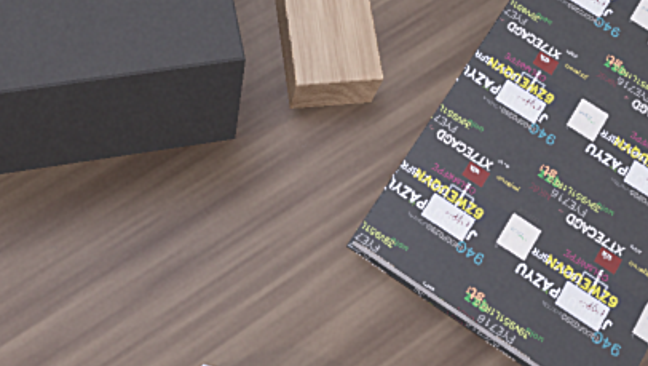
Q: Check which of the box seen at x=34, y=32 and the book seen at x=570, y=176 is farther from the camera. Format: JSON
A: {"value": "book"}
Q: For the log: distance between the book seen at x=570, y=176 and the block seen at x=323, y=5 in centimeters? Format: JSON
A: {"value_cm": 12.3}
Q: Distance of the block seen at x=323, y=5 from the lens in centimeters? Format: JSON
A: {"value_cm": 31.8}
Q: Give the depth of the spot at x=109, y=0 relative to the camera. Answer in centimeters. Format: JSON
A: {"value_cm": 24.7}
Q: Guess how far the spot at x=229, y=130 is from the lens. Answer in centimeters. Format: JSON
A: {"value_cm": 30.8}
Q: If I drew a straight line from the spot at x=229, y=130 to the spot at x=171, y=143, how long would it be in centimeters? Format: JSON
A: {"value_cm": 2.4}
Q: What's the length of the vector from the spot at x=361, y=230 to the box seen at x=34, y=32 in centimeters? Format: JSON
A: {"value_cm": 14.2}
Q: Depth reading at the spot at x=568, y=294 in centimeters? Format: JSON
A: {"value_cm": 30.7}
